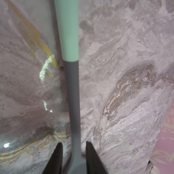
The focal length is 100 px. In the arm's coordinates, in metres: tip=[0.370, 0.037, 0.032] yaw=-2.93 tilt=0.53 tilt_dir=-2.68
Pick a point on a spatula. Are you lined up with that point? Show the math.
Spatula: pixel (75, 111)
Spot straight below the gripper: (64, 134)
Offset right in the picture ≈ 0.008 m
Offset up in the picture ≈ 0.028 m
Picture right, in the arm's axes = (cos(yaw), sin(yaw)) = (cos(-2.93), sin(-2.93)) = (-0.978, -0.210)
Picture up, in the arm's axes = (-sin(yaw), cos(yaw)) = (0.210, -0.978)
Move = offset right * picture right + offset up * picture up = 0.008 * (-0.978, -0.210) + 0.028 * (0.210, -0.978) = (-0.002, -0.029) m
New position = tip + move = (0.370, 0.037) + (-0.002, -0.029) = (0.368, 0.008) m
Length of the move = sqrt((-0.002)^2 + (-0.029)^2) = 0.029 m
Lined up (within 0.02 m)? 0.029 >= 0.02, so no
